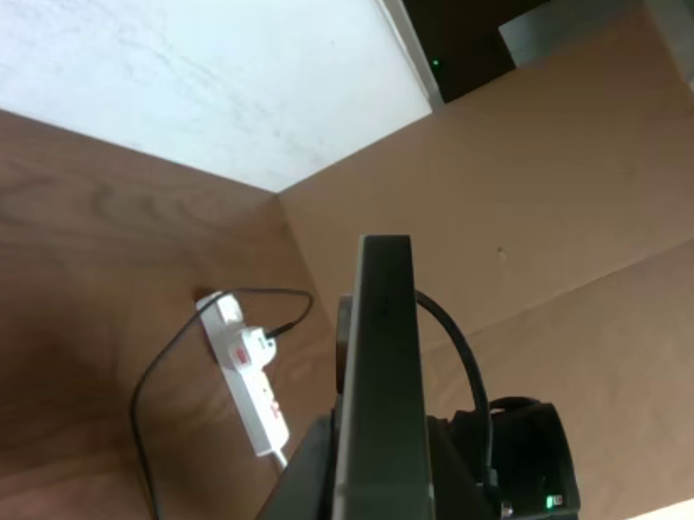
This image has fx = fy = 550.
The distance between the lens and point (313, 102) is 79.1 centimeters.
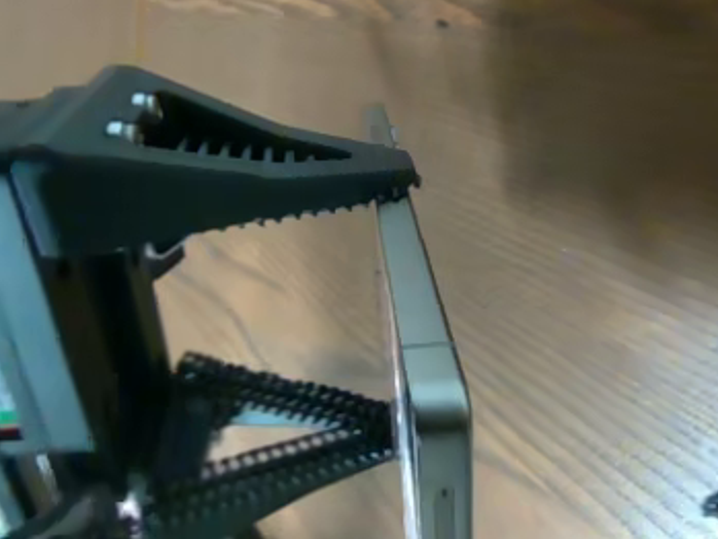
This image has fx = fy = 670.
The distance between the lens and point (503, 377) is 28.9 centimeters.
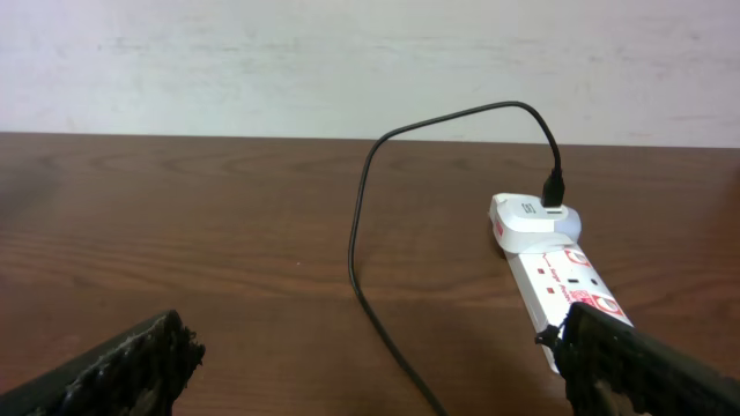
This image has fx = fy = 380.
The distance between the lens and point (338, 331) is 29.2 centimeters.
